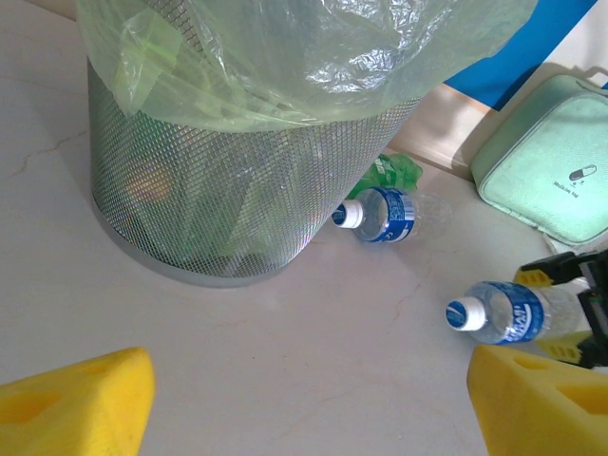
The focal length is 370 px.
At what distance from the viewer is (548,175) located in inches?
24.28

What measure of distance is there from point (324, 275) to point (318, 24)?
257mm

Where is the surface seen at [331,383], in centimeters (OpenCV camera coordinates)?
(2.1, 12.6, 30.1)

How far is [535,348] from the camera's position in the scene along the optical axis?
1.457 ft

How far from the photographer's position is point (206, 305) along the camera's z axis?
0.985ft

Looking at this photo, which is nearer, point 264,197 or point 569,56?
point 264,197

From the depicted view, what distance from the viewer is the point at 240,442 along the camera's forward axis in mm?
243

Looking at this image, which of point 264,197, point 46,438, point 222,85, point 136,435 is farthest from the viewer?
point 264,197

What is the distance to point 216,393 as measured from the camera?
25.7 cm

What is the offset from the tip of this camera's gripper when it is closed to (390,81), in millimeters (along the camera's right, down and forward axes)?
(43, -111, 99)

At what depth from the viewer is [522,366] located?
0.078m

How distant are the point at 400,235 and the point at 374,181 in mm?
76

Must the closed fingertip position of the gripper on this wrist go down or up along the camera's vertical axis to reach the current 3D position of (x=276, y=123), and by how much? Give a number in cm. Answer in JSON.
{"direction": "up", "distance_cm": 9.3}

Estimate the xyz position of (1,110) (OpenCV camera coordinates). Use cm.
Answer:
(-28.2, -10.9, 34.4)

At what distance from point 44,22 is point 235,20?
1.504 feet

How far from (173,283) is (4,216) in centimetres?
13.4

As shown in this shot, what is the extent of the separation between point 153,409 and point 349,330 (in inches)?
6.98

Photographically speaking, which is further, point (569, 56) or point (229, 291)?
point (569, 56)

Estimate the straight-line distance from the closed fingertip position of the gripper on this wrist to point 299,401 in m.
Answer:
0.209

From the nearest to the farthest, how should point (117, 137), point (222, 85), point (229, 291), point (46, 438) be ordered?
point (46, 438)
point (222, 85)
point (117, 137)
point (229, 291)

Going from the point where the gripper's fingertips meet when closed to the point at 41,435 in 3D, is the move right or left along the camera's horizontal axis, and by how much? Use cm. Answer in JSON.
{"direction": "left", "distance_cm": 4.2}

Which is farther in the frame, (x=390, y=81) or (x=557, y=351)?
(x=557, y=351)

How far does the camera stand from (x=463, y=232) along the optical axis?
0.564 m

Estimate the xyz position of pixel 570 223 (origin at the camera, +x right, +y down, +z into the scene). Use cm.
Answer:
(48.1, -0.7, 66.9)

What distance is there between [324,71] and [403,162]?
0.341 metres

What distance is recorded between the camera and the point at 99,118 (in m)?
0.239

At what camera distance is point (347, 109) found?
19.9 cm
